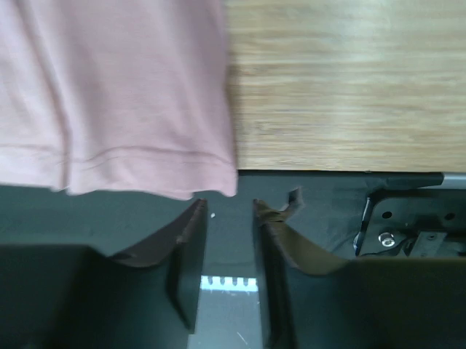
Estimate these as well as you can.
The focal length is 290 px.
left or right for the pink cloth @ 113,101 Left
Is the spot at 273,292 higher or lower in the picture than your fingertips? Lower
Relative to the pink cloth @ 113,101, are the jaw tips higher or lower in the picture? Lower
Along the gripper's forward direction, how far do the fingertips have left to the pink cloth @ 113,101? 5 centimeters
